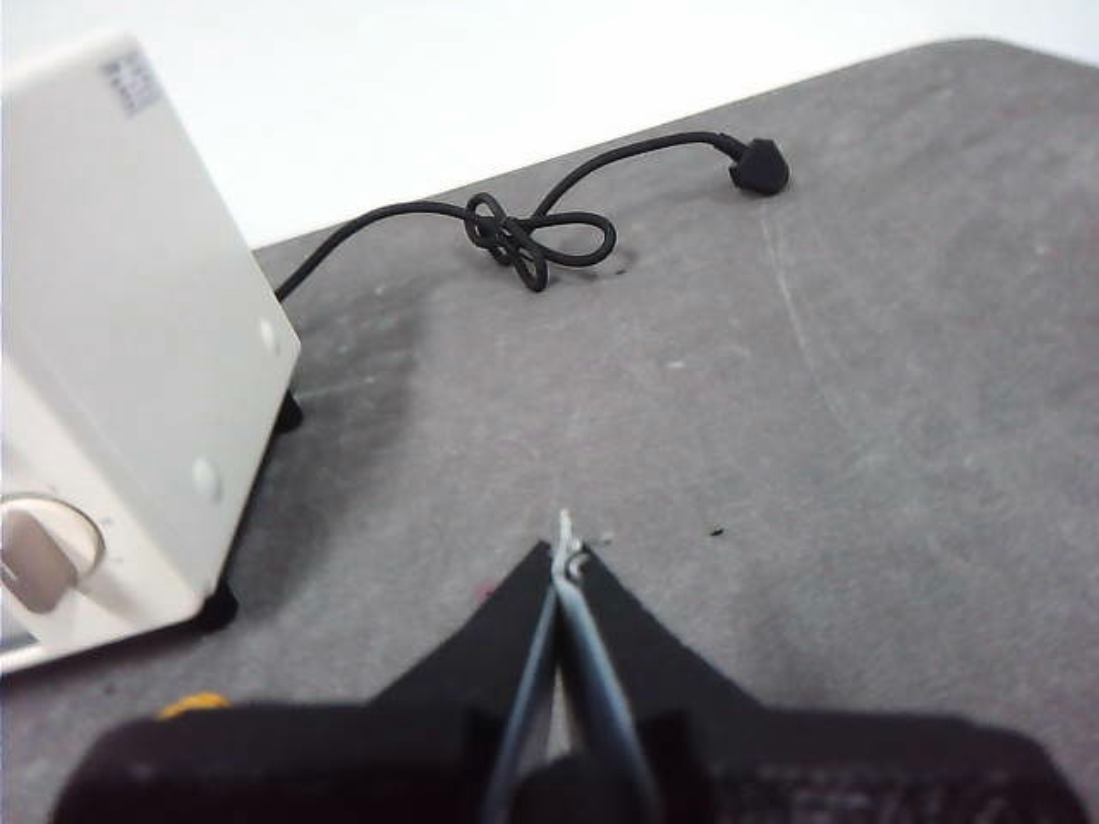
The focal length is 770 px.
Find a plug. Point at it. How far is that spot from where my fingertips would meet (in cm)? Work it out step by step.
Where the fingertips would meet: at (562, 558), depth ≈ 13.4 cm
Plug: at (756, 169), depth ≈ 51.1 cm
Forward = object depth − fingertip depth = 51.1 − 13.4 = 37.7 cm
Right of the fingertips ≈ 12.7 cm
Down from the fingertips ≈ -18.4 cm
Total distance = √(forward² + right² + down²) = √(37.7² + 12.7² + (-18.4)²) = 43.8 cm
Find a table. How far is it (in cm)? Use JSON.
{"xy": [893, 380], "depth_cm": 33.3}
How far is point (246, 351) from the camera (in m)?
0.374
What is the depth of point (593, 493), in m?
0.326
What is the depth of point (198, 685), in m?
0.298
